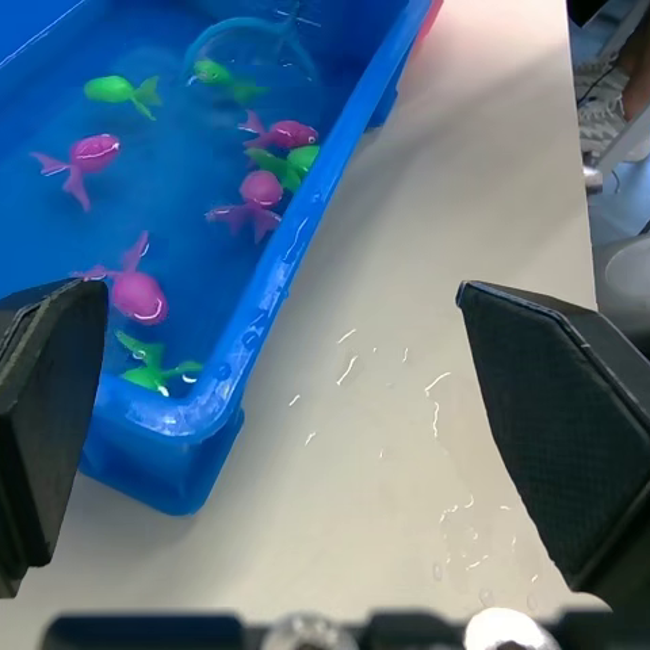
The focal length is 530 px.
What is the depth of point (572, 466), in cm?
6.8
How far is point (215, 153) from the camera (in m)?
0.255
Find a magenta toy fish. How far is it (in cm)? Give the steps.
Pixel: (287, 134)
Edge pixels: (240, 126), (312, 144)
Apparent size = sqrt((312 - 240)**2 + (144 - 126)**2) = 74 px
Real size ~ 3.8 cm
Distance = focal length * real size / apparent size = 530 * 3.8 / 74 = 27.2 cm
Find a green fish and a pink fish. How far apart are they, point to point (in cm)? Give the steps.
Green fish: at (103, 88), depth ~ 25.8 cm
Pink fish: at (260, 190), depth ~ 23.8 cm
Difference in the image plane ~ 9.4 cm
Depth difference = 25.8 - 23.8 = 2.0 cm
Distance = sqrt(difference in the image plane**2 + depth difference**2) = sqrt(9.4**2 + 2.0**2) = 9.6 cm
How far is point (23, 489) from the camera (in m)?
0.062
